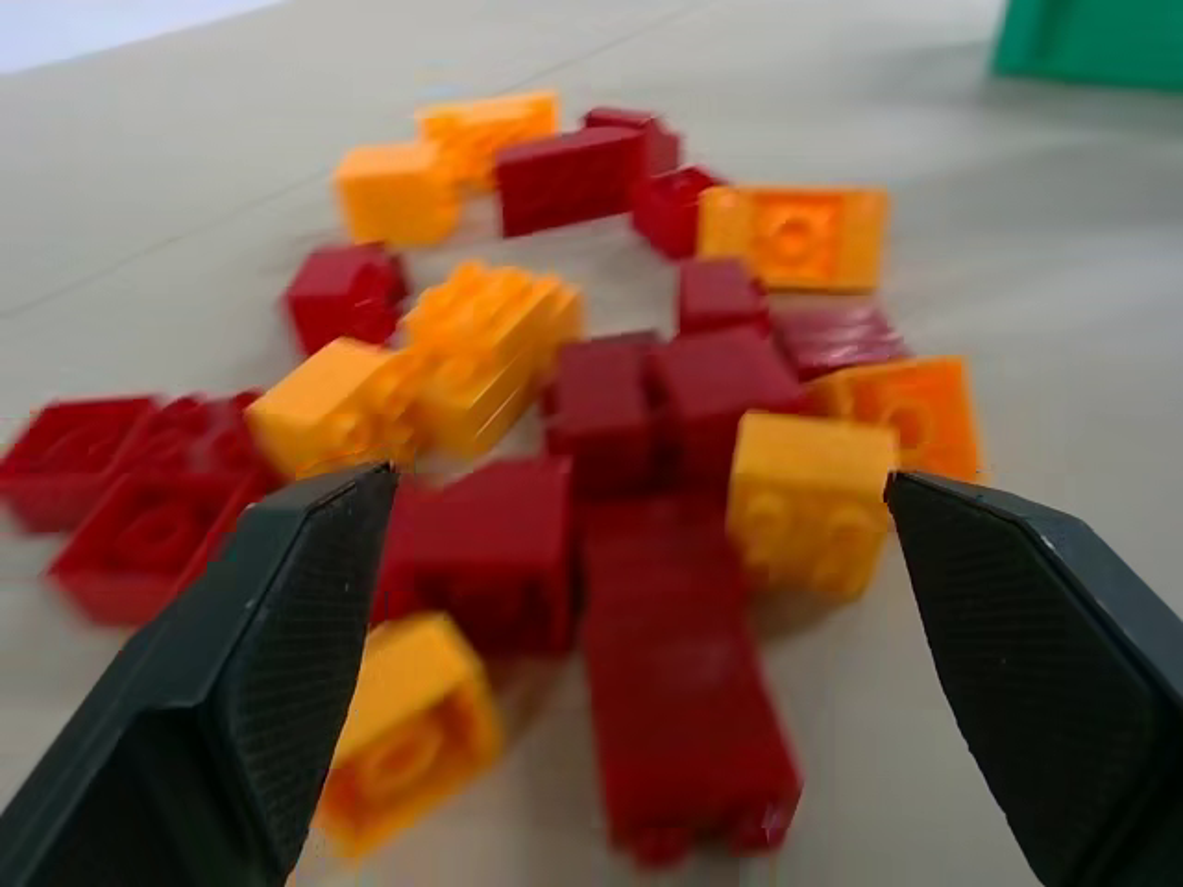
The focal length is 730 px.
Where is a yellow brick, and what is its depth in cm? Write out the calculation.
Location: (806, 516)
Edges: (798, 587), (822, 421)
Apparent span = √((822 − 798)² + (587 − 421)²) = 168 px
Physical span ≈ 3.4 cm
Distance from the camera = focal length × physical span ÷ apparent span = 730 × 3.4 ÷ 168 = 14.8 cm
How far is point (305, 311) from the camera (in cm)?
20.6
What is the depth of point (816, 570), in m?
0.144
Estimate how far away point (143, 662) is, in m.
0.058
